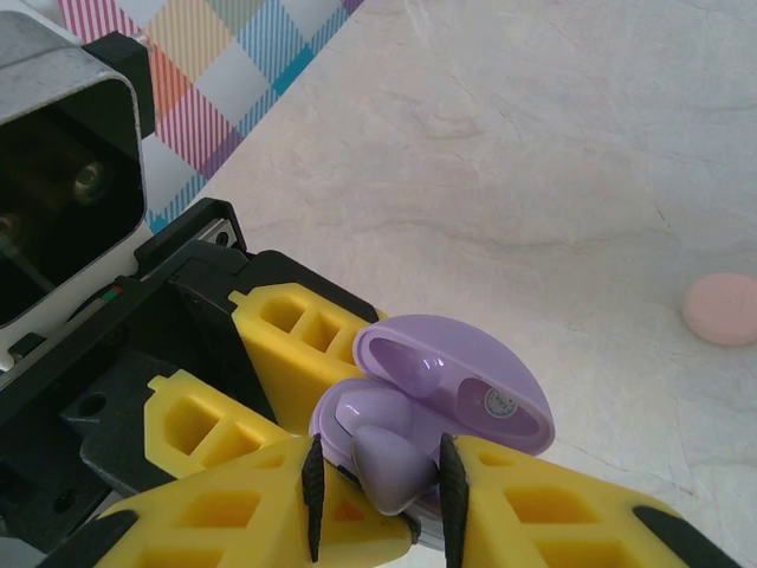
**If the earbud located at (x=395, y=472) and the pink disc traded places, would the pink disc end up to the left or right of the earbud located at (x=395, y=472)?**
left

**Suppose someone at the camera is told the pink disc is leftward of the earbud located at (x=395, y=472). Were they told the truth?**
no

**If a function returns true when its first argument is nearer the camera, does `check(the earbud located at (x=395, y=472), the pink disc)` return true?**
yes

